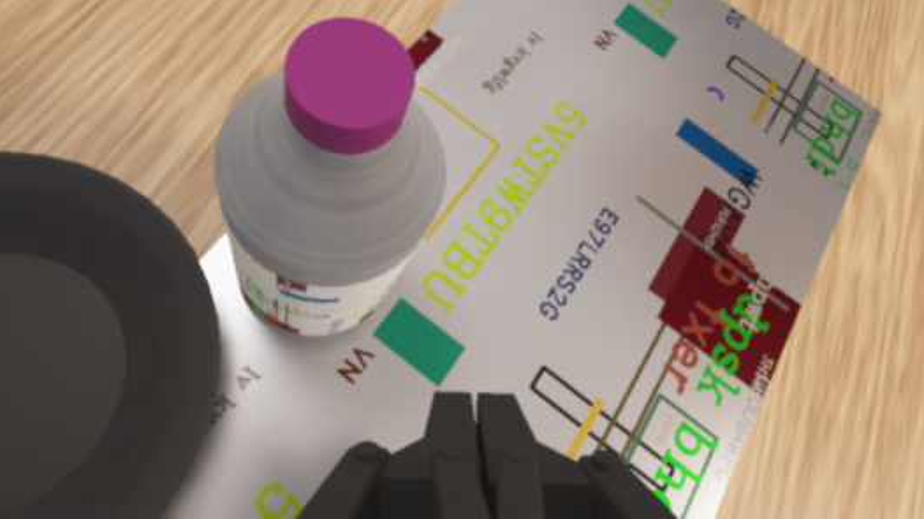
Query: If the gripper moves 0.048 metres in the direction it points, is it still short of the plate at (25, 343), or not? Reply YES or NO.
Result: YES
Query: to reach the bottle do the jaws go right? Reply YES or NO.
Result: NO
Query: What two moves in the plane normal to the approach direction would put the TCP in line with the surface at (495, 248) in m? Roughly is fine.
Result: 0.02 metres to the right, then 0.00 metres up
Query: Which side of the fingers is the plate on, and how far over in m? Roughly is fine.
Result: 0.17 metres to the left
